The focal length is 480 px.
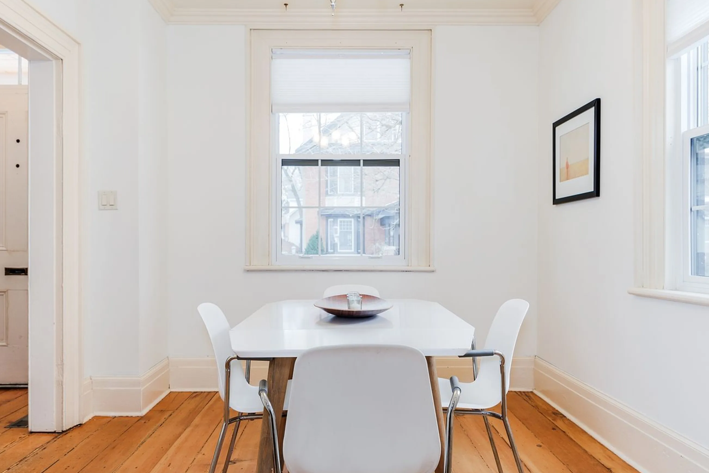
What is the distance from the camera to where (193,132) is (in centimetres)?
358

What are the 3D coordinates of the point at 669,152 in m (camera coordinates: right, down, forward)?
(1.46, -0.39, 2.31)

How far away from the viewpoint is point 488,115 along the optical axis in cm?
368

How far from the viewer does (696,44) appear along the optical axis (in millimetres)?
2184

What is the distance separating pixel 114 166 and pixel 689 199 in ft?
10.5

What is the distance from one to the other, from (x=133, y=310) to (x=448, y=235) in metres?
2.28

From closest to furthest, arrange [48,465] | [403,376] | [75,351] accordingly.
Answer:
[403,376], [48,465], [75,351]

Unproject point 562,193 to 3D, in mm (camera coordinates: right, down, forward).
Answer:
(1373, -277, 3255)

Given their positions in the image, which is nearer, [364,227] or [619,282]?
[619,282]

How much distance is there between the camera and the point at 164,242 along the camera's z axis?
3474 millimetres

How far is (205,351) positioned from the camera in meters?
3.51

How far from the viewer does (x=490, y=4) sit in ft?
11.7

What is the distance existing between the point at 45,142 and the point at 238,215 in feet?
4.31

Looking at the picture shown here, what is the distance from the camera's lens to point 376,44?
12.1 ft

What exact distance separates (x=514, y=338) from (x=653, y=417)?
0.89 m

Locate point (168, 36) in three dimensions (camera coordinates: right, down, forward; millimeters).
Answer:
(-1393, -1491, 3585)

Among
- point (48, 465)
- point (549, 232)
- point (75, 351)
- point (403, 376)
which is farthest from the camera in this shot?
point (549, 232)

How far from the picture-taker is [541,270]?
358cm

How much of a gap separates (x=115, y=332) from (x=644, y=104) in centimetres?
327

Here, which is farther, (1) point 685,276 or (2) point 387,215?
(2) point 387,215

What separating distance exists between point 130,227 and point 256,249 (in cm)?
92

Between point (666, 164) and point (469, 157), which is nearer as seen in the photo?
point (666, 164)

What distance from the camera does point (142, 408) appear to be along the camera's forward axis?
9.88 feet
